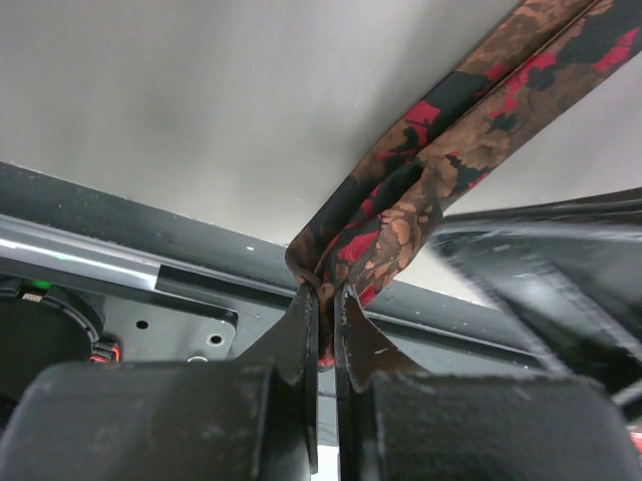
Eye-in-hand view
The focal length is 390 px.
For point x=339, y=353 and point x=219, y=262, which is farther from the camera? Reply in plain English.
Looking at point x=339, y=353 and point x=219, y=262, the one further back is point x=219, y=262.
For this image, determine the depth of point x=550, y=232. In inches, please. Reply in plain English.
Seen from the camera, point x=550, y=232 lies at a depth of 4.9 inches.
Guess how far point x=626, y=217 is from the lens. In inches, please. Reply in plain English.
From the viewpoint of this photo, point x=626, y=217 is 4.5 inches away.
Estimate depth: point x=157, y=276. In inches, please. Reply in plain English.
The camera is separated from point x=157, y=276 by 8.1 inches.
